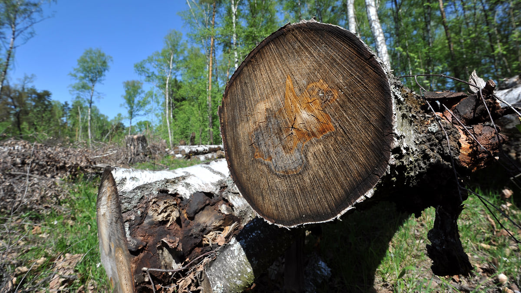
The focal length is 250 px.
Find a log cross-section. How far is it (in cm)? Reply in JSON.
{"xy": [307, 124], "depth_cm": 43.1}
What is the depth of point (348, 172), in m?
0.392
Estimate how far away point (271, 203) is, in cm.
47.8
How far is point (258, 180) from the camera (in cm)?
50.0
